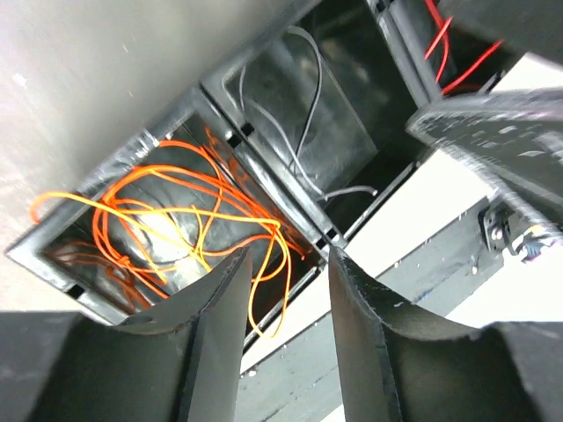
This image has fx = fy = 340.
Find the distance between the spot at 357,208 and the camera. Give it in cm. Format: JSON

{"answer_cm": 29.1}

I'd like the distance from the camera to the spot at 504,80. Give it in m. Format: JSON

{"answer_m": 0.379}

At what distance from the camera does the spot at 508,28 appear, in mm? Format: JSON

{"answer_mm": 135}

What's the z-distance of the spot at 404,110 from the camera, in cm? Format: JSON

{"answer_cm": 27.1}

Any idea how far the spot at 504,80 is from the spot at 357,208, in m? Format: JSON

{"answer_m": 0.249}

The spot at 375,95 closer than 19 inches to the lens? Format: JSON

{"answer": true}

